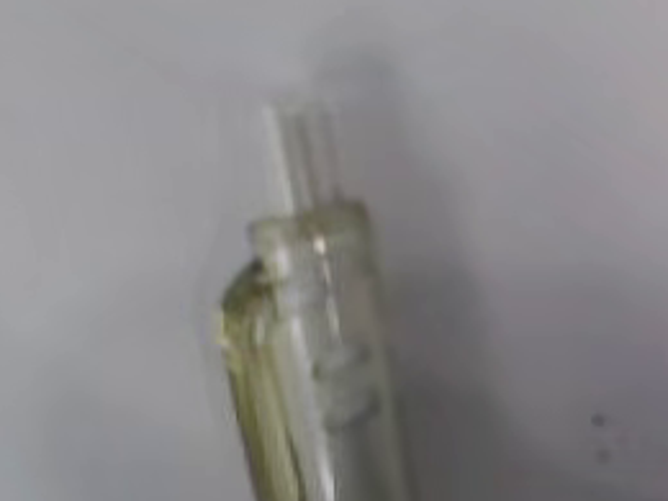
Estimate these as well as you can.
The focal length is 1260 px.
the spot at <345, 294> z-depth = 11.4 centimeters
viewer distance to the spot at <152, 456> = 12.6 centimeters
camera depth of the spot at <317, 134> = 11.7 centimeters
estimated depth of the spot at <219, 132> = 12.0 centimeters
